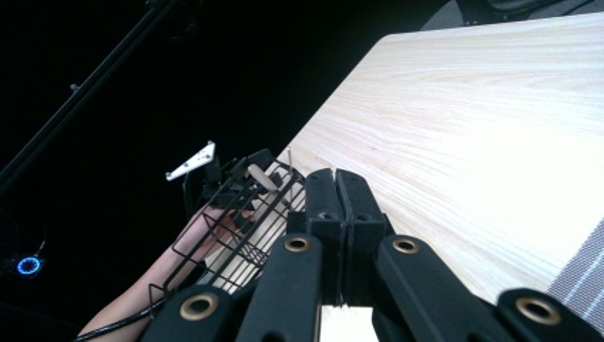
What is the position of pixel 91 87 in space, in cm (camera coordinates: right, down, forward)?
(-60.9, -24.2, 89.3)

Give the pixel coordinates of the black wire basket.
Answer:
(235,214)

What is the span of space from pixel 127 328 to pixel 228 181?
274 millimetres

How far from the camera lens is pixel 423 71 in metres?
0.505

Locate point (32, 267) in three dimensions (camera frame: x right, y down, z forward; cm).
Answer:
(-92.0, 32.9, 105.0)

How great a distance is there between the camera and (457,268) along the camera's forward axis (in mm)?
290

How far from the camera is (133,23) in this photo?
0.922m

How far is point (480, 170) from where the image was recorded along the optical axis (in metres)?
0.335

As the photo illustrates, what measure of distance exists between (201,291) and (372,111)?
0.511 meters

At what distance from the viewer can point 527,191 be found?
29.0 centimetres

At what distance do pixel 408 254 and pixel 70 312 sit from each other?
1.444m

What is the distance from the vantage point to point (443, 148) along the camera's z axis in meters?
0.386

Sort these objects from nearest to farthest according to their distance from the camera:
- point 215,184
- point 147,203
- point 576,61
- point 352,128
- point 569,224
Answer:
point 569,224 → point 576,61 → point 215,184 → point 352,128 → point 147,203

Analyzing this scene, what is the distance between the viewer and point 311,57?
1.247 m

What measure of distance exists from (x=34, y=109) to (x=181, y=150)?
0.434 metres

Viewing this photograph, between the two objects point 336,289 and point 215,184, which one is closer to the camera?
point 336,289

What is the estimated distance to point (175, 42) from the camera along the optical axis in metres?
1.011

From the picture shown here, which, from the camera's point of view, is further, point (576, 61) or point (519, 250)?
point (576, 61)
